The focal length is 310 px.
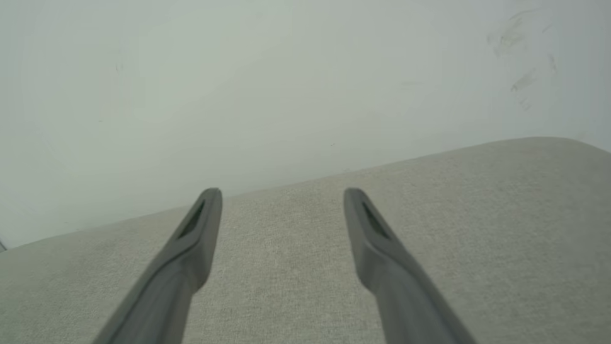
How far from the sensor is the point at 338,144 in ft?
2.164

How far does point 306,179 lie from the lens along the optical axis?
0.694 meters

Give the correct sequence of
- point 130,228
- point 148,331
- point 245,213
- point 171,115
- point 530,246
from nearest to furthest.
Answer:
point 148,331 < point 530,246 < point 245,213 < point 130,228 < point 171,115

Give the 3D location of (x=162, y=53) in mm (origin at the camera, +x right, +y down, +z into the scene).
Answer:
(-282, -233, 582)

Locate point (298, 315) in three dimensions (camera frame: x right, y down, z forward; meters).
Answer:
(-0.006, 0.122, 0.258)

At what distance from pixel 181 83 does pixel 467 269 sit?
57.9 cm

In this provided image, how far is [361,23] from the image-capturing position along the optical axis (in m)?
0.562

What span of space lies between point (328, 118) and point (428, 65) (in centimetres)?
20.9

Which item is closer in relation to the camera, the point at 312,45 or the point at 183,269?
the point at 183,269

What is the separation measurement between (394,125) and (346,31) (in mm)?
206

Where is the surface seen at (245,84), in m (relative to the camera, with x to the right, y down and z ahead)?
(-0.119, -0.174, 0.607)

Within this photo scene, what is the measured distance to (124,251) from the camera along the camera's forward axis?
1.358ft

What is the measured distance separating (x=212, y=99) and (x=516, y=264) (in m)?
0.560

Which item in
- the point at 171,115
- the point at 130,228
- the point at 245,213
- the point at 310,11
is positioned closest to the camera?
the point at 245,213

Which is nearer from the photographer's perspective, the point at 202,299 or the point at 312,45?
the point at 202,299

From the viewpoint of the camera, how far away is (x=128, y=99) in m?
0.619

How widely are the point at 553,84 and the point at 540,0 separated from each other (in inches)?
6.12

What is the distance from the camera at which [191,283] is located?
0.254ft

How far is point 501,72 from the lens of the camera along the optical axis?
598 mm

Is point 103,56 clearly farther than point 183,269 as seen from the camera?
Yes

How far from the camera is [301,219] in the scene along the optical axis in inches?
15.12

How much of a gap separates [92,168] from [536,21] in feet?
3.164

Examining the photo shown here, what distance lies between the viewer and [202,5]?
54.8cm
